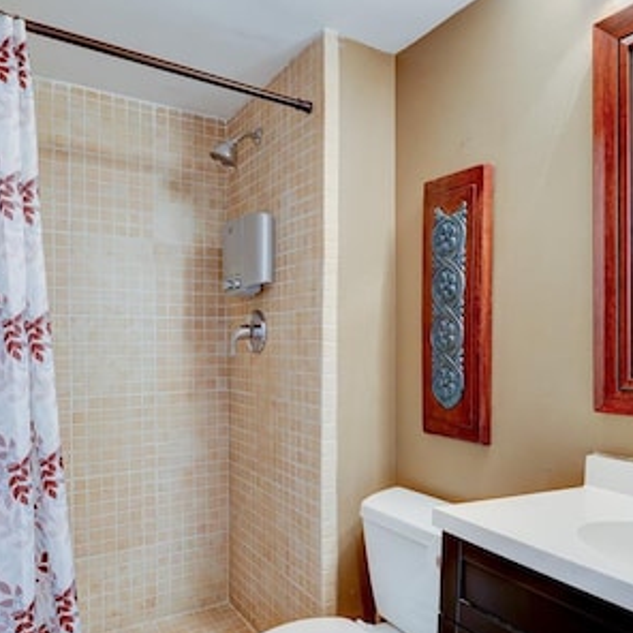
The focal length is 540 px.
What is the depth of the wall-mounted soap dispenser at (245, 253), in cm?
209.2
